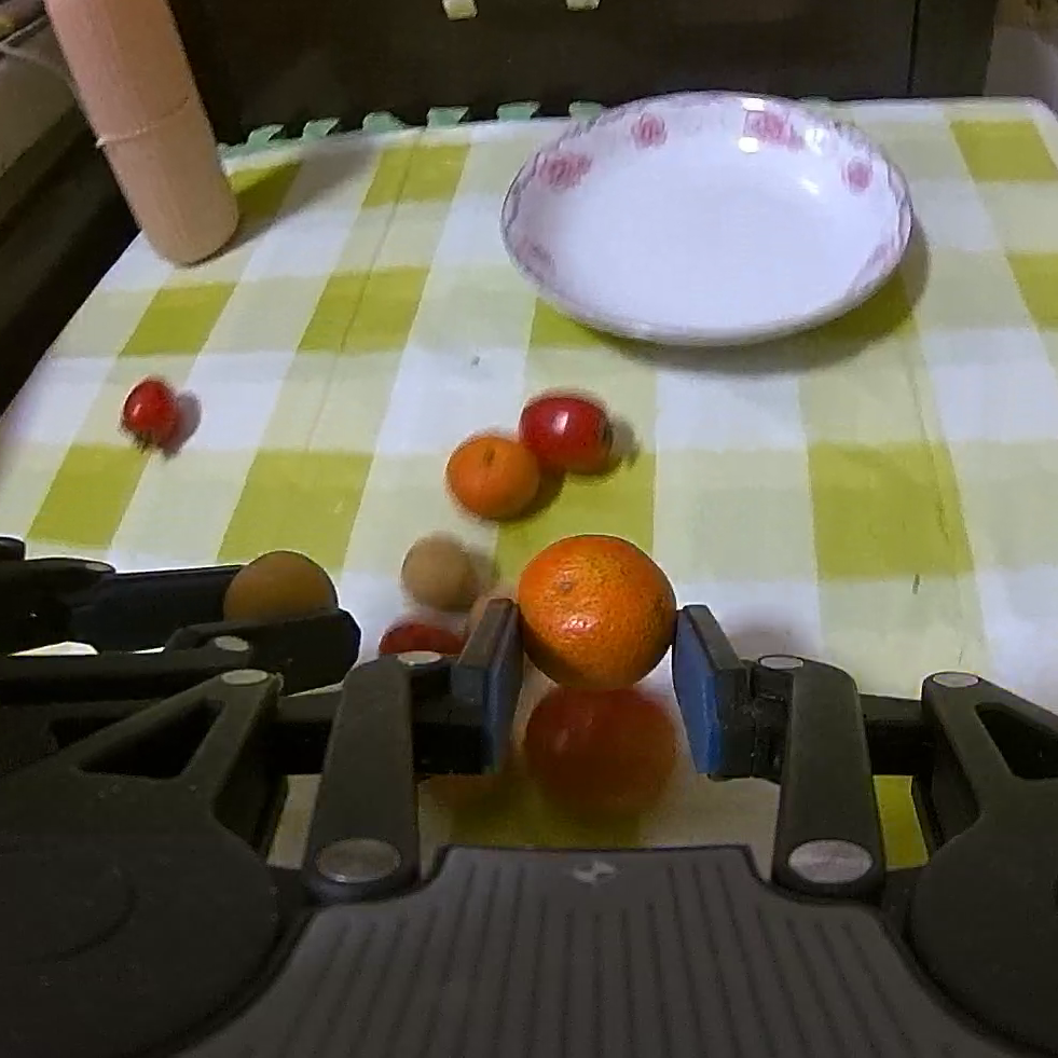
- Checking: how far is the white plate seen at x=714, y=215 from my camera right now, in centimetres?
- 37.3 centimetres.
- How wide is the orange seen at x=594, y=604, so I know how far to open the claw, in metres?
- 0.027 metres.
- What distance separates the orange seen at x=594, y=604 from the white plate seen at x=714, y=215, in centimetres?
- 28.1 centimetres.
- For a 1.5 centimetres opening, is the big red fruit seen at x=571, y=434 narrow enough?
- No.
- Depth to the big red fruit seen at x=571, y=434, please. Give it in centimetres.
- 28.3 centimetres.
